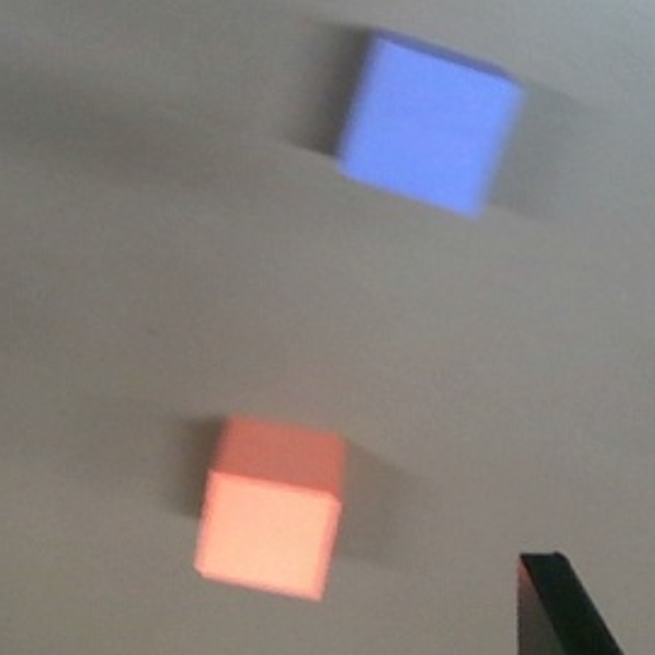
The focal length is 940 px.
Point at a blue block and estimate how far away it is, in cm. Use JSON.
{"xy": [430, 120], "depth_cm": 39.5}
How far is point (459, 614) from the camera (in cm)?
54.0
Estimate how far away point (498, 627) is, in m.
0.540
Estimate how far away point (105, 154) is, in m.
0.469
